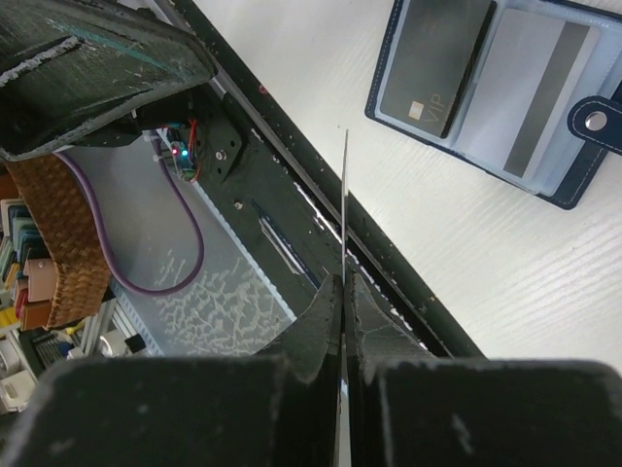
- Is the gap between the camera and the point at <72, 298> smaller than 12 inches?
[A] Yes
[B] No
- [B] No
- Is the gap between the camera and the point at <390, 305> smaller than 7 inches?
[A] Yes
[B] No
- [B] No
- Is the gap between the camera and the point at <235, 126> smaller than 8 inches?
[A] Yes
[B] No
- [B] No
